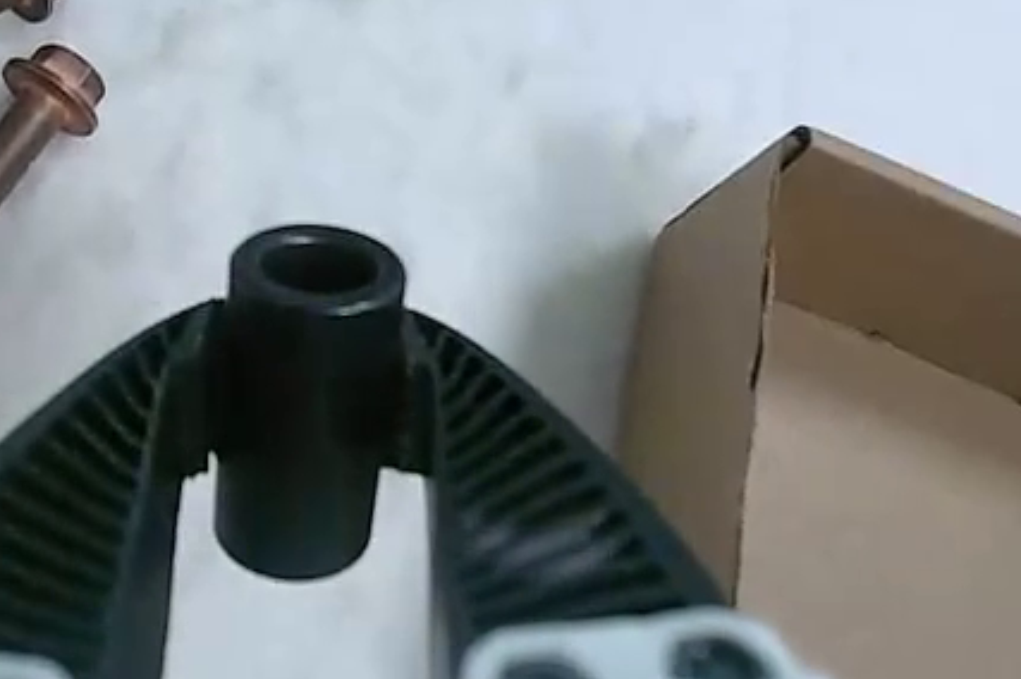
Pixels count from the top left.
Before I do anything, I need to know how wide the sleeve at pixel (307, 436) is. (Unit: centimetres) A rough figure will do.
About 2 centimetres

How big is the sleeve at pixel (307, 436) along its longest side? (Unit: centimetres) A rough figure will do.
About 4 centimetres

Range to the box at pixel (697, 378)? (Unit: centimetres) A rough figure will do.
About 20 centimetres

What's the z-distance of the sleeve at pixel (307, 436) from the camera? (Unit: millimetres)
About 122 millimetres

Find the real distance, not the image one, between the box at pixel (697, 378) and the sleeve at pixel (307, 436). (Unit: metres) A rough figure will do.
About 0.10 metres

